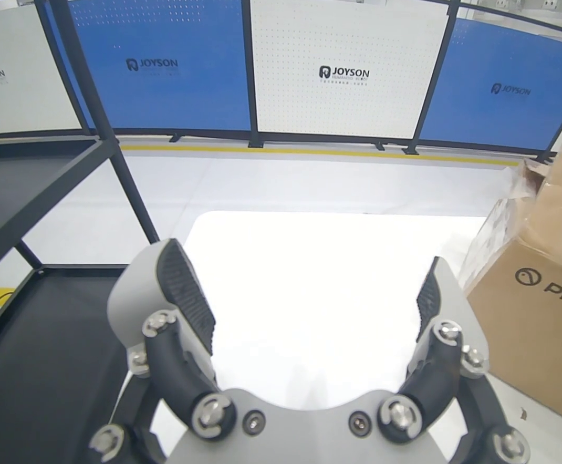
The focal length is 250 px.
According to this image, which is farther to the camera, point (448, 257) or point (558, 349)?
point (448, 257)

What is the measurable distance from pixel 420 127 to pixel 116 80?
2.510 m

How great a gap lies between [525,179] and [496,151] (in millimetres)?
2751

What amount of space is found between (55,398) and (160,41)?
2236 mm

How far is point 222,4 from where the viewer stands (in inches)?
68.51

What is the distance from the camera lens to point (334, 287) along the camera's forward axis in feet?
1.152

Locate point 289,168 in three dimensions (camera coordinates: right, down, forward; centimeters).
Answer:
(6.6, -49.1, 198.0)

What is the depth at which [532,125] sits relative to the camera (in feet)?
6.515

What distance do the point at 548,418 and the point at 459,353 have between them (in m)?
0.315

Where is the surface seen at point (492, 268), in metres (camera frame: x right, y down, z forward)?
(0.185, 0.031, 0.197)

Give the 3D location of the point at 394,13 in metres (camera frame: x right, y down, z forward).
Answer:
(0.778, -1.539, 1.674)

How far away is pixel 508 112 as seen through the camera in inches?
76.78

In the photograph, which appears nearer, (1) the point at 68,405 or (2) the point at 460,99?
(1) the point at 68,405

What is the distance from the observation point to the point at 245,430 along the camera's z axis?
0.054 metres

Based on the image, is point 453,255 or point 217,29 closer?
point 453,255

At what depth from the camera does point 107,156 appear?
1.544 feet

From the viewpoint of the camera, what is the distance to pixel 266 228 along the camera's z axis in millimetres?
453

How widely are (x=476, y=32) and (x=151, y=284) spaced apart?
2615 mm

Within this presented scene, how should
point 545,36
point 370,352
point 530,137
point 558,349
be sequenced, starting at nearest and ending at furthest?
point 558,349 → point 370,352 → point 545,36 → point 530,137

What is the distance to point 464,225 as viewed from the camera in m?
0.455

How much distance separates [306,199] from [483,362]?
1.600 meters

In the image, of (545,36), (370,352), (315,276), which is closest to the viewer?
(370,352)

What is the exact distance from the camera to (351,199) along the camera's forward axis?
1657mm
